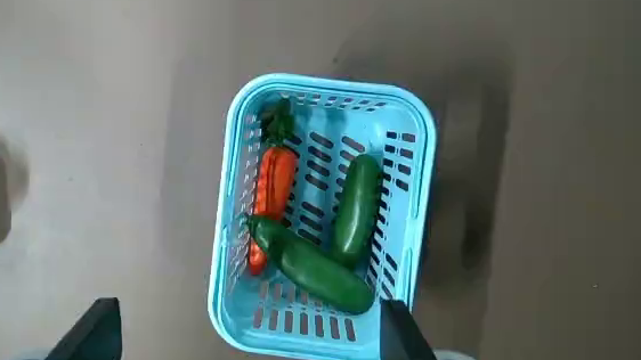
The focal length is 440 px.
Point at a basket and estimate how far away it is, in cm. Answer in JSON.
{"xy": [261, 315], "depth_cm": 48.7}
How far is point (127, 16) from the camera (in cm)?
57.6
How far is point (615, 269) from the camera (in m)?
0.56
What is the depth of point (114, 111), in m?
0.58
